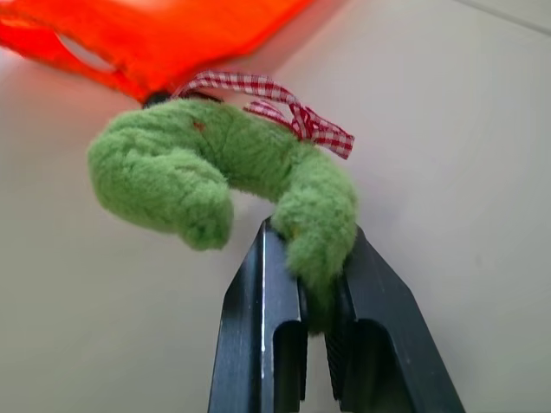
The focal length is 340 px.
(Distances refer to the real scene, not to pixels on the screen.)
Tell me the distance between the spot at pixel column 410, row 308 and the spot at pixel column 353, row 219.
0.021 m
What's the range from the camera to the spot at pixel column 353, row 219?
0.073 m
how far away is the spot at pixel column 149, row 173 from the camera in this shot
0.073 m
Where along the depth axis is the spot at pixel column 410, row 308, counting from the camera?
0.061 m
